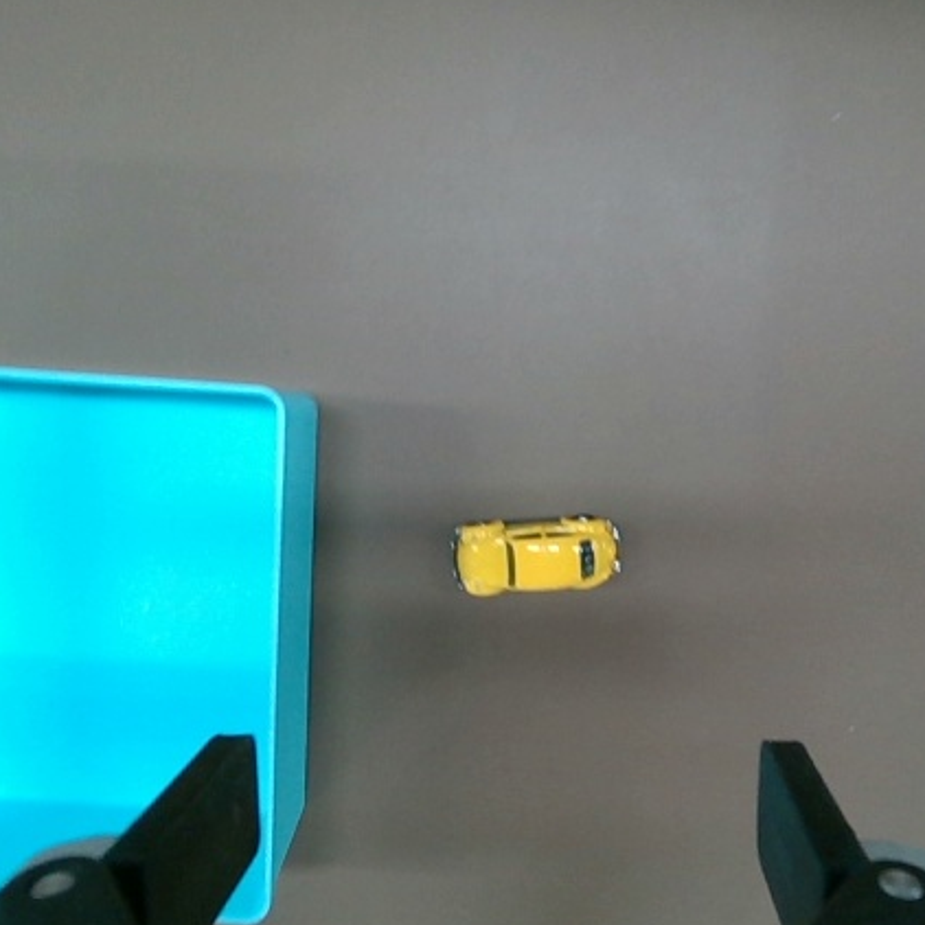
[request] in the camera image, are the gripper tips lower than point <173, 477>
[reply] yes
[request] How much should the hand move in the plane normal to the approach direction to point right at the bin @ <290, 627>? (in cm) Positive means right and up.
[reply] [-15.8, -8.5]
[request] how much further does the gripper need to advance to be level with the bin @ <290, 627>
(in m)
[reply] 0.346
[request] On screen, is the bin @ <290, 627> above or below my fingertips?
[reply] above
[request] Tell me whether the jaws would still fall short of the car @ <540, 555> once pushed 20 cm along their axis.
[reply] yes
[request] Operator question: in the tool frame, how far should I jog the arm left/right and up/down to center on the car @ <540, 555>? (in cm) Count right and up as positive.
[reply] [-0.6, -4.5]
